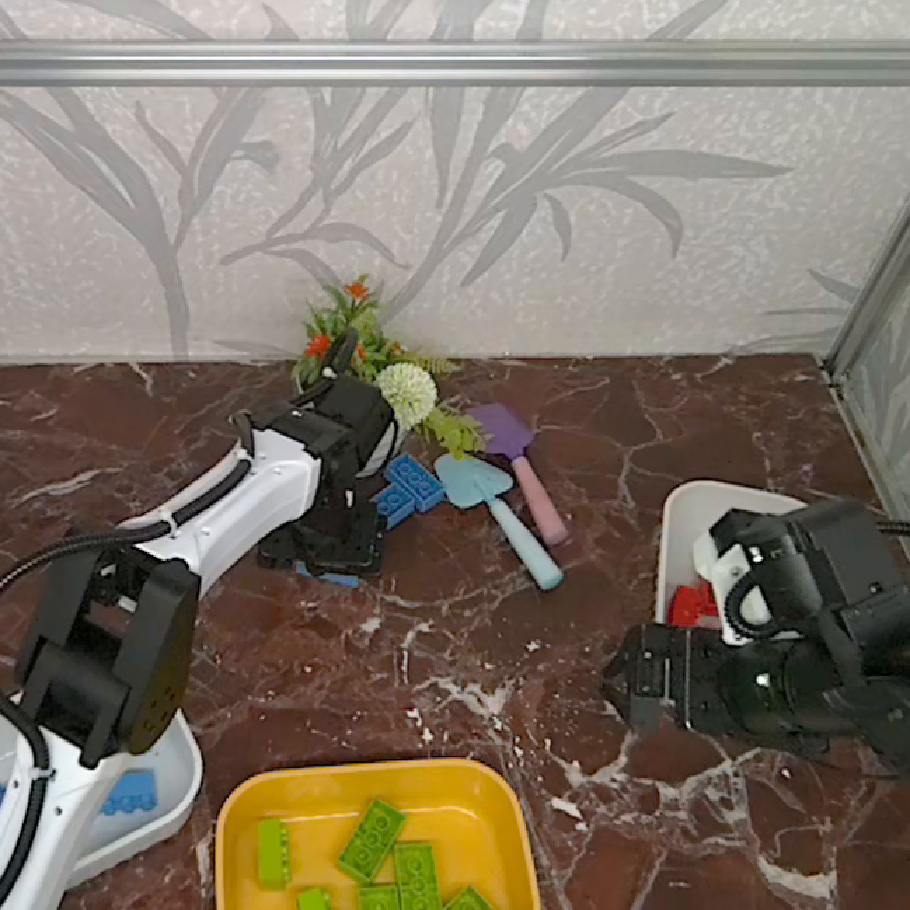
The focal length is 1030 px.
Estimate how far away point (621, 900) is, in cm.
84.5
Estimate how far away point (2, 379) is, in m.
1.221
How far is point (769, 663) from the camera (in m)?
0.599
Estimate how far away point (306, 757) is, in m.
0.920
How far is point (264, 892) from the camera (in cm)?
84.5
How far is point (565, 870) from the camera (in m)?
0.861
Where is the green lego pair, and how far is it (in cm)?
(414, 902), 81.9 cm
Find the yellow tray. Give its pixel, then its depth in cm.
(333, 874), 84.6 cm
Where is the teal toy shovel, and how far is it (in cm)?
(467, 483), 109.0 cm
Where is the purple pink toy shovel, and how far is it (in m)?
(506, 431), 1.162 m
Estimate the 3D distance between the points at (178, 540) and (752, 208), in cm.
79.6
